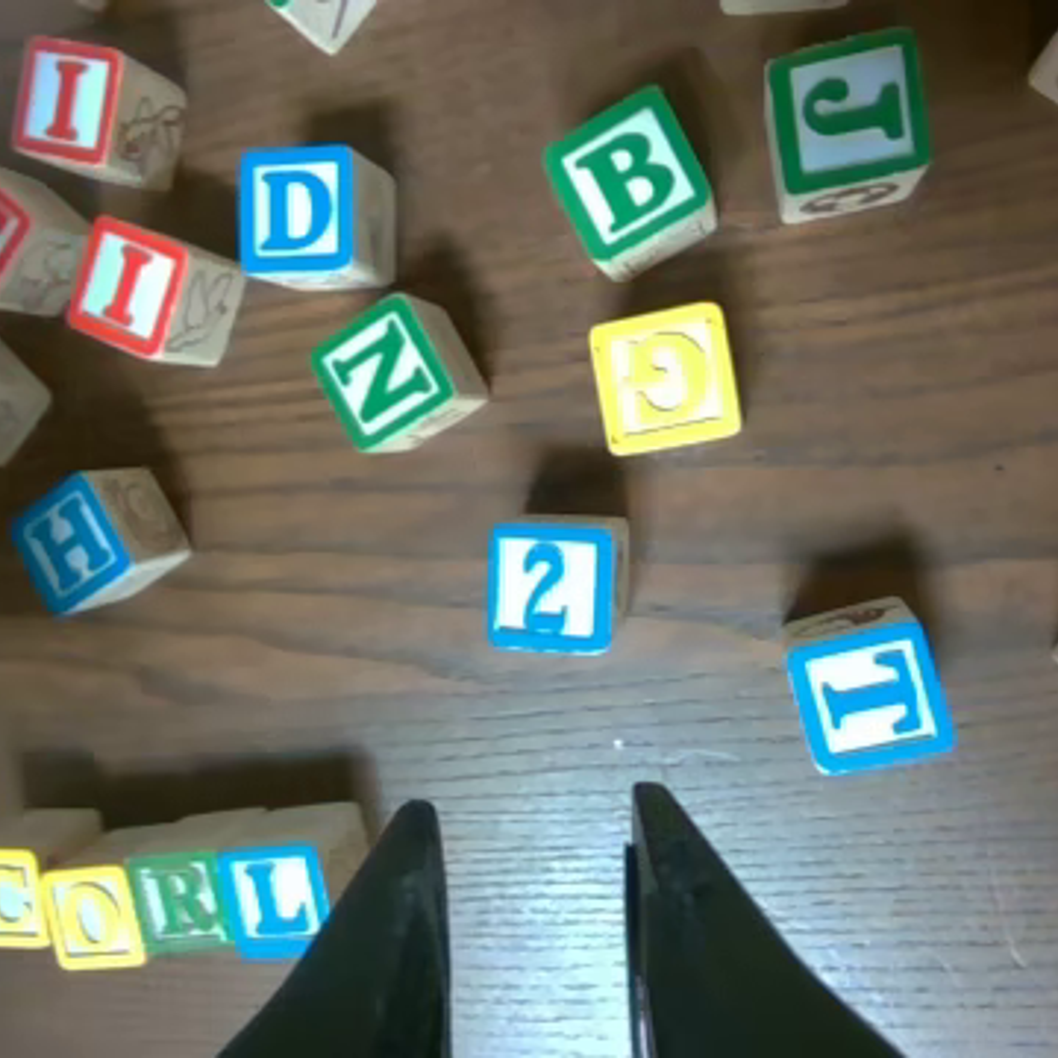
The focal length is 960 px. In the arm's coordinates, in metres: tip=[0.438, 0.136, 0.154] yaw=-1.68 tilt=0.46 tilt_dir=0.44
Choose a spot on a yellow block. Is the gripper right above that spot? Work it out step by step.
Yellow block: pixel (665, 354)
Where the gripper would land: (665, 633)
Offset right in the image: about 0.003 m
Offset up in the image: about 0.069 m
Image right, in the arm's axes = (cos(yaw), sin(yaw)) = (cos(-1.68), sin(-1.68)) = (-0.109, -0.994)
Image up, in the arm's axes = (-sin(yaw), cos(yaw)) = (0.994, -0.109)
Move = offset right * image right + offset up * image up = 0.003 * (-0.109, -0.994) + 0.069 * (0.994, -0.109) = (0.068, -0.011) m
Goal = tip + move = (0.438, 0.136) + (0.068, -0.011) = (0.506, 0.125) m
Length of the move = sqrt(0.068^2 + (-0.011)^2) = 0.069 m
Lined up (within 0.02 m)? 0.069 >= 0.02, so no
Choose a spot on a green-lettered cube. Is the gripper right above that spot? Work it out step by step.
Green-lettered cube: pixel (847, 119)
Where the gripper would land: (665, 633)
Offset right in the image: about 0.041 m
Offset up in the image: about 0.116 m
Image right, in the arm's axes = (cos(yaw), sin(yaw)) = (cos(-1.68), sin(-1.68)) = (-0.109, -0.994)
Image up, in the arm's axes = (-sin(yaw), cos(yaw)) = (0.994, -0.109)
Move = offset right * image right + offset up * image up = 0.041 * (-0.109, -0.994) + 0.116 * (0.994, -0.109) = (0.111, -0.053) m
Goal = tip + move = (0.438, 0.136) + (0.111, -0.053) = (0.549, 0.083) m
Length of the move = sqrt(0.111^2 + (-0.053)^2) = 0.123 m
Lined up (within 0.02 m)? 0.123 >= 0.02, so no
